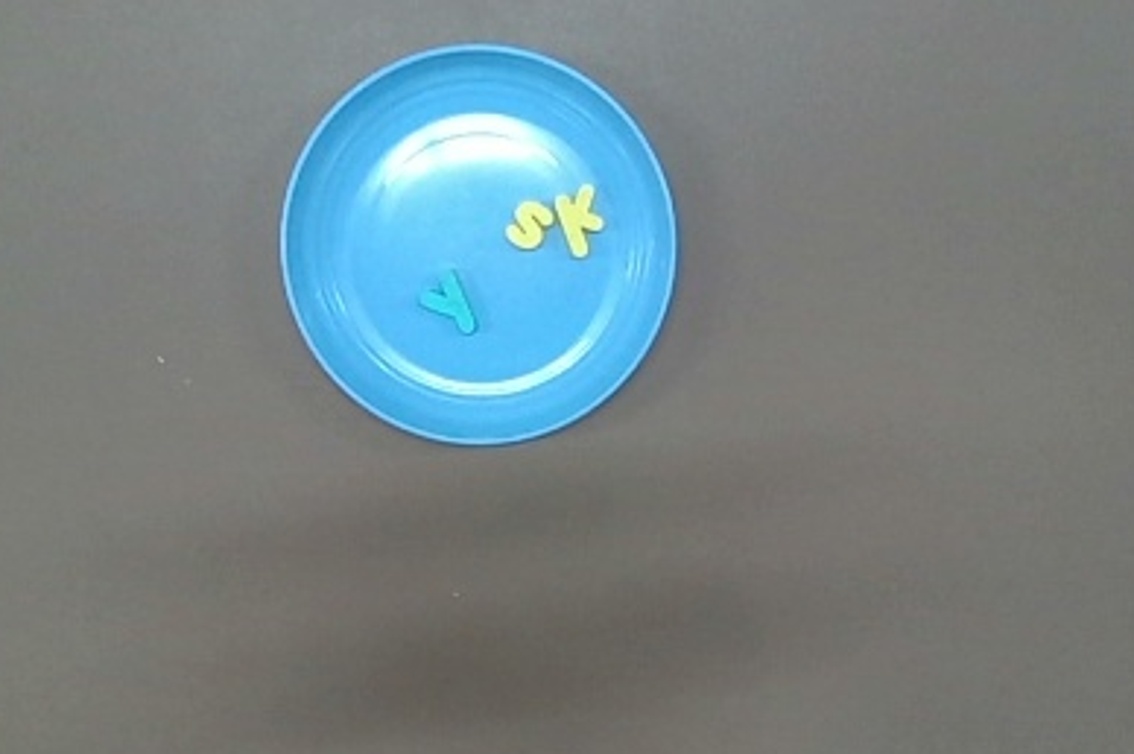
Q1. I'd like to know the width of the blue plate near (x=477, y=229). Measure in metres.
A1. 0.198 metres

